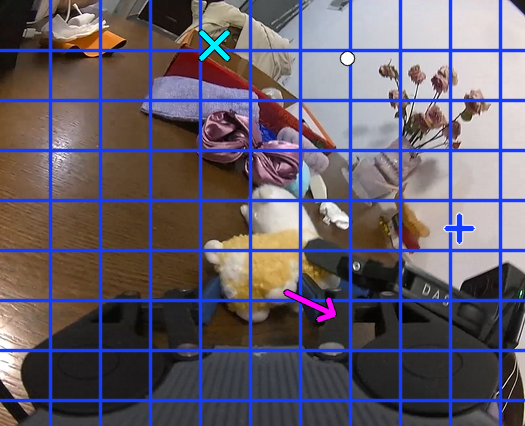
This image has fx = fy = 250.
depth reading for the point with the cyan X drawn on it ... 42.5cm
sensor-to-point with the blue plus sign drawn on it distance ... 59.7cm
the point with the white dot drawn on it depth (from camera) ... 126.5cm
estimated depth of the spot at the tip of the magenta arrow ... 8.1cm
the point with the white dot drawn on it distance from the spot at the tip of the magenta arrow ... 168.2cm
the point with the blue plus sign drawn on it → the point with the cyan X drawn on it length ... 85.6cm
